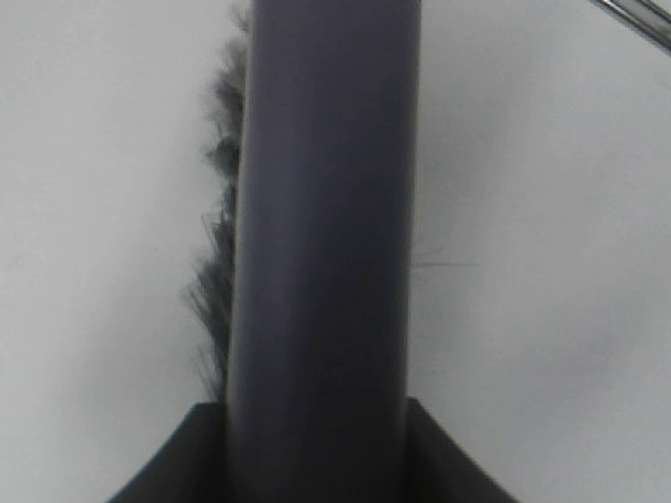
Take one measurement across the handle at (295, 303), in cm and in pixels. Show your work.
Real span ≈ 3.0 cm
Opposite edges: (235, 301), (407, 308)
Apparent span = √((407 - 235)² + (308 - 301)²) = 172 px
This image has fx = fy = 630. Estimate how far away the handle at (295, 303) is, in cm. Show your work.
Distance = focal length · real span / apparent span = 630 · 3.0 / 172 = 11.0 cm
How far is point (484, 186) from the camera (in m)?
0.20
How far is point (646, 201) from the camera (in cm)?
20.6
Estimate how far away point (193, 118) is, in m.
0.18
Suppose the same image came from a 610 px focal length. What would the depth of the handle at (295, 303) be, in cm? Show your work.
Distance = focal length · real span / apparent span = 610 · 3.0 / 172 = 10.6 cm
